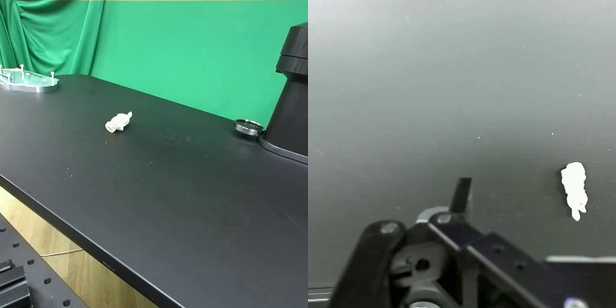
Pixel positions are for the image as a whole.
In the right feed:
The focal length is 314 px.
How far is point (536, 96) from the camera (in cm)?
49.6
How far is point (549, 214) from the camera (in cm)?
56.3
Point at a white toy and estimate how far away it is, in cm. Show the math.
Pixel: (575, 188)
Edges: (572, 162), (576, 220)
Apparent span = sqrt((576 - 572)^2 + (220 - 162)^2) = 58 px
Actual span ≈ 10.1 cm
Distance from the camera = focal length * actual span / apparent span = 314 * 10.1 / 58 = 54.7 cm
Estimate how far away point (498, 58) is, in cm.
47.7
